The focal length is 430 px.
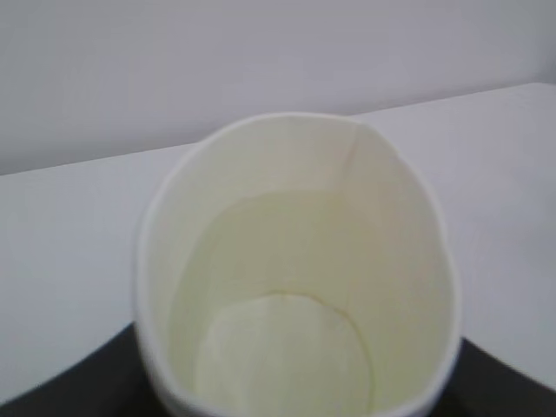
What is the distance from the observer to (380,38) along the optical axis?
18.72 inches

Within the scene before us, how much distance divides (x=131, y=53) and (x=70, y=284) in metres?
0.20

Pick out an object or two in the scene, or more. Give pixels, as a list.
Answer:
- paper cup (295, 287)

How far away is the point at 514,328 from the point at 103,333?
234 mm

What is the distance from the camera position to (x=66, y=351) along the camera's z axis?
0.23 meters

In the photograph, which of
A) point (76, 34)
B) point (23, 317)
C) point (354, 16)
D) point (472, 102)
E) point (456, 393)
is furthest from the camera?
point (472, 102)

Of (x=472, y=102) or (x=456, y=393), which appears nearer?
(x=456, y=393)

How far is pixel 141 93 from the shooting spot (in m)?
0.39

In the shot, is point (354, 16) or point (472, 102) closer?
point (354, 16)

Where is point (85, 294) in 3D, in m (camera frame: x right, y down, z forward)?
(-0.115, 0.060, 0.257)

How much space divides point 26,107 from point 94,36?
0.272 ft

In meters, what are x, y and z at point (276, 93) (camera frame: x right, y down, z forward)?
(-0.001, -0.109, 0.460)

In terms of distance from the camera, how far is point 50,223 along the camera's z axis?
0.31 m

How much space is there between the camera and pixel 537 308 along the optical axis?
0.27m

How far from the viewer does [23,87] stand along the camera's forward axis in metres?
0.35

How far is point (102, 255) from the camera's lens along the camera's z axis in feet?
0.93

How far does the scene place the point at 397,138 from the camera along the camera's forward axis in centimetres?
45.7

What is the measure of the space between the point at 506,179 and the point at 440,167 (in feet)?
0.20
